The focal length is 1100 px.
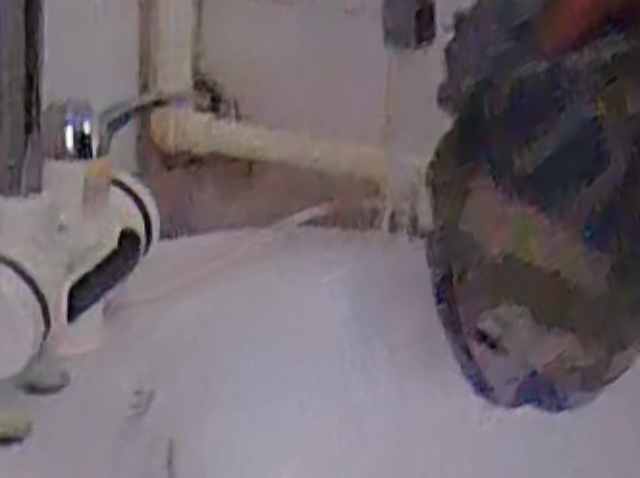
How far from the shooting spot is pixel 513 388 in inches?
20.49

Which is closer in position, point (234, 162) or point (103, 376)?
point (103, 376)

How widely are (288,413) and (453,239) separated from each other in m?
0.20

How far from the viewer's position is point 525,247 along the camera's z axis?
1.608 feet

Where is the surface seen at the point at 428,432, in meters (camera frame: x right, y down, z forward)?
(0.068, 0.122, 0.690)

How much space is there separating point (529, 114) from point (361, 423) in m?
0.26

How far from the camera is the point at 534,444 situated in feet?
2.31

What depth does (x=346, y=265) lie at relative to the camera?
0.79 metres

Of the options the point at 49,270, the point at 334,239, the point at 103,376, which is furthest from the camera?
the point at 334,239

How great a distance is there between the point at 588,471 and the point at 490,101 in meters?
0.31

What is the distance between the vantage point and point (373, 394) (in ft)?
2.24

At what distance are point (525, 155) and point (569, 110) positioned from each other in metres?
0.03

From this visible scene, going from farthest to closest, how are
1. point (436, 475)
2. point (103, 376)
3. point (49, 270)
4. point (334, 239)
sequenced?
point (334, 239)
point (436, 475)
point (103, 376)
point (49, 270)

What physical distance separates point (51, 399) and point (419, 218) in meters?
0.33

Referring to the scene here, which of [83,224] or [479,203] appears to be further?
[83,224]

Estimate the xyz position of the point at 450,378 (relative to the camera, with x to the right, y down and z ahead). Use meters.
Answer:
(0.084, 0.090, 0.709)

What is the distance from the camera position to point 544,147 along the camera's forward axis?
0.49m

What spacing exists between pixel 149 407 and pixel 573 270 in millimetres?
265

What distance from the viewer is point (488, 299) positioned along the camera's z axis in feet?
1.63

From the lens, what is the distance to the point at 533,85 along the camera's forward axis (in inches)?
19.41

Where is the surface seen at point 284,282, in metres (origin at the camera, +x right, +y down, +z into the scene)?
(-0.024, 0.030, 0.754)

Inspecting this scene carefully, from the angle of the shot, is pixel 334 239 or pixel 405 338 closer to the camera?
pixel 405 338

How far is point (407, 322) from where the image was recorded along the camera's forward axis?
2.406 feet
